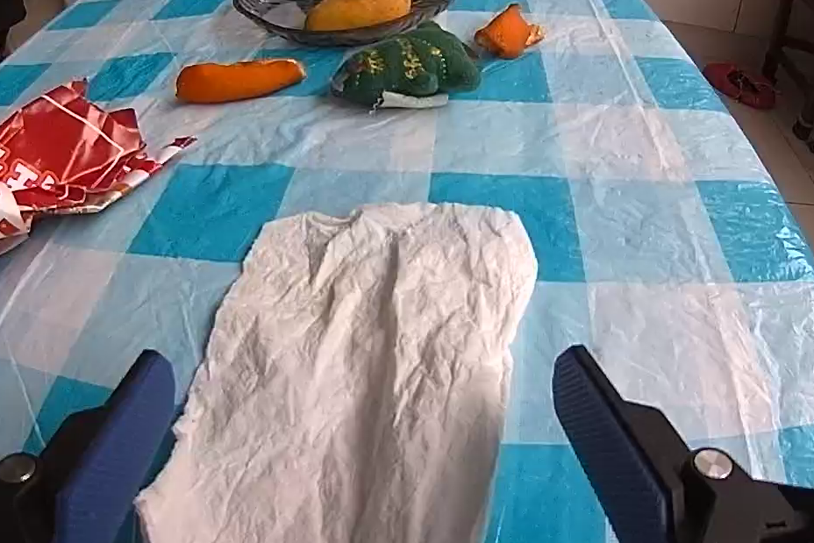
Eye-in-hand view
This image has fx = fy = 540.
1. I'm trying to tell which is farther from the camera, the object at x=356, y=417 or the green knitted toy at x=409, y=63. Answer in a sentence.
Between the object at x=356, y=417 and the green knitted toy at x=409, y=63, the one lying at greater depth is the green knitted toy.
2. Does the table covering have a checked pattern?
Yes, it does
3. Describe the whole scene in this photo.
A wrinkled white cloth-like sheet lies on a table with a blue and white checked plastic cover, between two dark blue gripper fingers. Farther back are a crumpled red wrapper, a long orange object, a green textured item, a smaller orange piece and a basket holding something yellow-orange. A red shoe-like item is on the tiled floor to the right.
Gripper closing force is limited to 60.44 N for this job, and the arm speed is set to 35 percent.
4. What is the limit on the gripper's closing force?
60.44 N
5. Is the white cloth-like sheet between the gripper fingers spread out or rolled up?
Spread out, with wrinkles
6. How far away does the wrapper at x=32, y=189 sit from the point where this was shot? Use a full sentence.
The camera's distance to the wrapper at x=32, y=189 comes out to 7.3 inches.
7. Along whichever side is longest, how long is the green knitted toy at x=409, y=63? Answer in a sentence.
Measured along its longest side, the green knitted toy at x=409, y=63 is about 2.6 inches.
